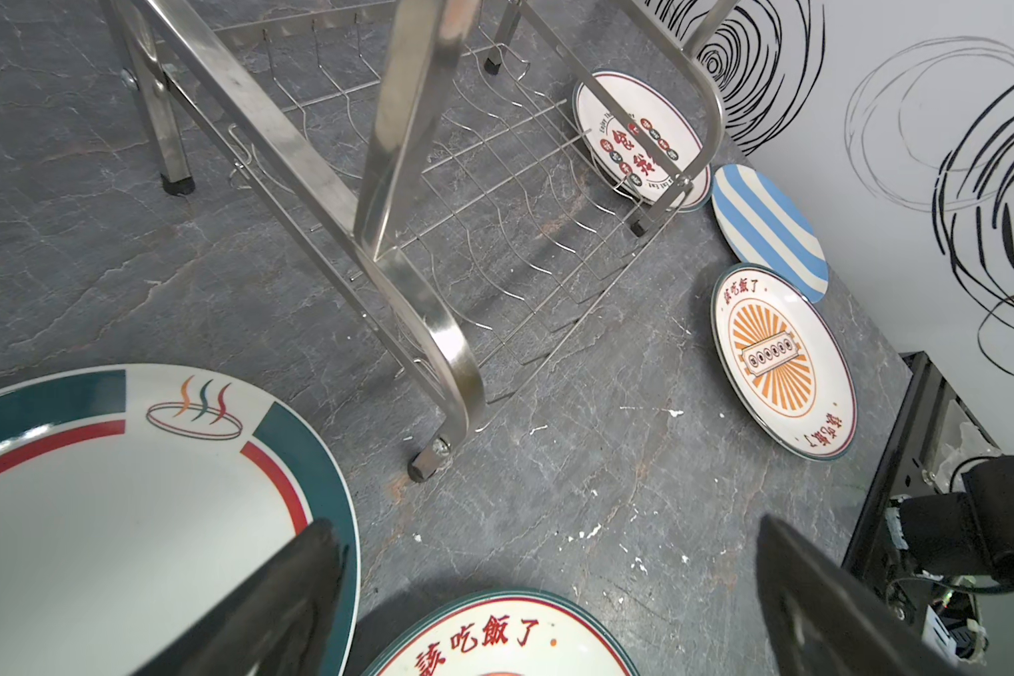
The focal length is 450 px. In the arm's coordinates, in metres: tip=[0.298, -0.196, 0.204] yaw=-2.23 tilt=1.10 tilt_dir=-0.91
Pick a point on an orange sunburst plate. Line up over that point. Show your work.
Orange sunburst plate: at (504, 645)
Going straight down, the gripper lands at: (385, 575)
Offset right in the picture ≈ 0.067 m
Offset up in the picture ≈ -0.030 m
Picture right, in the arm's axes = (cos(yaw), sin(yaw)) = (cos(-2.23), sin(-2.23)) = (-0.612, -0.790)
Picture up, in the arm's axes = (-sin(yaw), cos(yaw)) = (0.790, -0.612)
Move = offset right × picture right + offset up × picture up = 0.067 × (-0.612, -0.790) + (-0.030) × (0.790, -0.612) = (-0.065, -0.035) m
Goal = tip + move = (0.298, -0.196) + (-0.065, -0.035) = (0.233, -0.231) m
Length of the move = √((-0.065)² + (-0.035)²) = 0.074 m
Lined up before the move (within 0.02 m)? 0.074 ≥ 0.02, so no
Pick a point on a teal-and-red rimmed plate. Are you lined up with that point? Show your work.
Teal-and-red rimmed plate: at (89, 500)
Going straight down, the gripper lands at: (385, 575)
Offset right in the picture ≈ -0.135 m
Offset up in the picture ≈ 0.026 m
Picture right, in the arm's axes = (cos(yaw), sin(yaw)) = (cos(-2.23), sin(-2.23)) = (-0.612, -0.790)
Picture up, in the arm's axes = (-sin(yaw), cos(yaw)) = (0.790, -0.612)
Move = offset right × picture right + offset up × picture up = -0.135 × (-0.612, -0.790) + 0.026 × (0.790, -0.612) = (0.103, 0.091) m
Goal = tip + move = (0.298, -0.196) + (0.103, 0.091) = (0.401, -0.105) m
Length of the move = √(0.103² + 0.091²) = 0.137 m
Lined up (within 0.02 m)? 0.137 ≥ 0.02, so no
